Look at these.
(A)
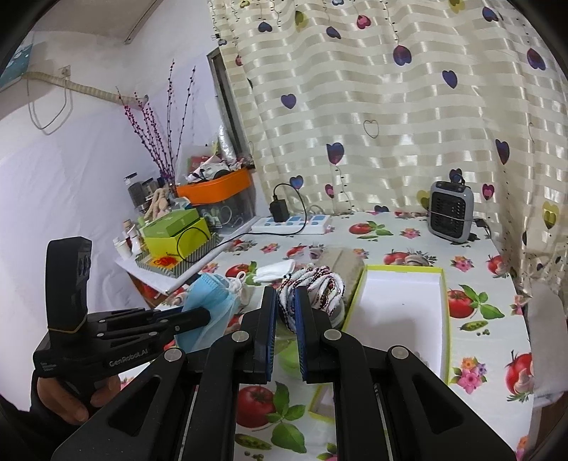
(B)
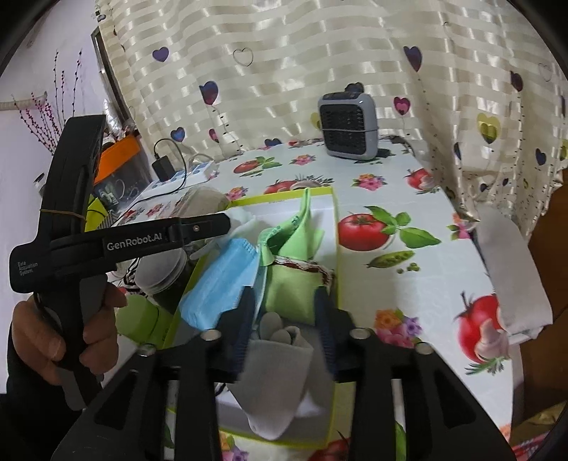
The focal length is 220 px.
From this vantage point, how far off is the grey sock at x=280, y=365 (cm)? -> 11.7
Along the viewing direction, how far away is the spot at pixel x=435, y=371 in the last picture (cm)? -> 5.2
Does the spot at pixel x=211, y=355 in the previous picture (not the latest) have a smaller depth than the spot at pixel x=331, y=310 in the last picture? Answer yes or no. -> yes
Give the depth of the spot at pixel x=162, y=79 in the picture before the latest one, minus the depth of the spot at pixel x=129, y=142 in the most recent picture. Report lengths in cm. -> 21.5
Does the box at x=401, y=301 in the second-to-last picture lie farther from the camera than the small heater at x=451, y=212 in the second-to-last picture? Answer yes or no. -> no
